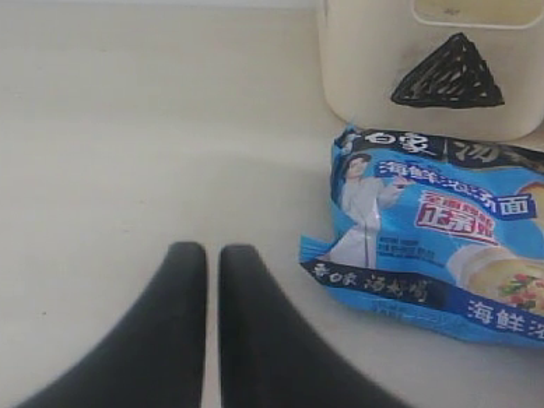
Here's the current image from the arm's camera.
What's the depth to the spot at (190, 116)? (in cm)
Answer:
about 50.9 centimeters
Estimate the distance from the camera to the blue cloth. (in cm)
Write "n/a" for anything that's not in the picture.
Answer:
n/a
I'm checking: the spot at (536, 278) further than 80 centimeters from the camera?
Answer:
no
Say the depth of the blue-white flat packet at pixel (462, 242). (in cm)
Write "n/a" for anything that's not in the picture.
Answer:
about 33.4 centimeters
